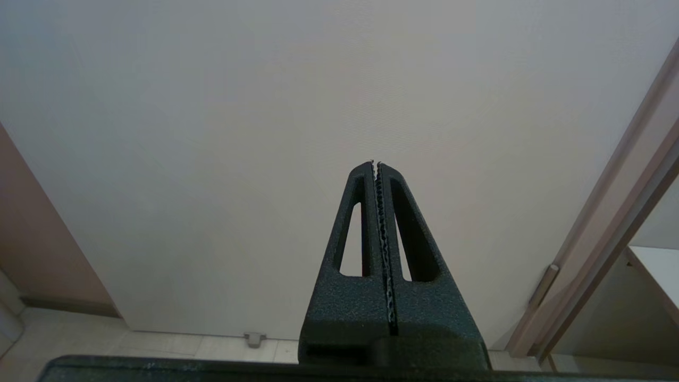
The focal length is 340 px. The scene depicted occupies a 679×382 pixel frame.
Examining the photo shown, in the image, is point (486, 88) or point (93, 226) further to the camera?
point (93, 226)

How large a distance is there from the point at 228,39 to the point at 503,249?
478mm

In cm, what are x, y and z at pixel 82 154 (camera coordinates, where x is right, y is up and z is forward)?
(-34.6, 4.9, 45.9)

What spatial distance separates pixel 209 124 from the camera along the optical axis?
0.411 metres

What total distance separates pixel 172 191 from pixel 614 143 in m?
0.569

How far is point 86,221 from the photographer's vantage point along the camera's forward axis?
558 mm

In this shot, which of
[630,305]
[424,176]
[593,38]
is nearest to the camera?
[593,38]

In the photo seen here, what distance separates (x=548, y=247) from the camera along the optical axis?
52.2cm

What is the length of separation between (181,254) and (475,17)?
0.566m

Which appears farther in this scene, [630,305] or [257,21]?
[630,305]

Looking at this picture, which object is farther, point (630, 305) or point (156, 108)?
point (630, 305)

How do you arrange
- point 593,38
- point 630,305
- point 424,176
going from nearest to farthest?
point 593,38
point 424,176
point 630,305

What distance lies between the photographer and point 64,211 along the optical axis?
21.58 inches

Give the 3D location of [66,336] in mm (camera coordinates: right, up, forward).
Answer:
(-660, -351, 823)

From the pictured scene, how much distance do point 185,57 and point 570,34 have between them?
0.378 metres

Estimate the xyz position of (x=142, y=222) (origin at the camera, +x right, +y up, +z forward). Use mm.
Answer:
(-315, -50, 548)

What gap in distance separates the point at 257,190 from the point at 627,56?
440 mm

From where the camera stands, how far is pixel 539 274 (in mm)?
571

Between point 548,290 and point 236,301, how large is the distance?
0.592 meters

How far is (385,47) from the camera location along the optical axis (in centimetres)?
33.5

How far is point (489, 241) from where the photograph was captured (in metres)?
0.520

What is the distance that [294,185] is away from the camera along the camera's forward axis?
0.469 meters

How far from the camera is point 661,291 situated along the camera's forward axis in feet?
1.529
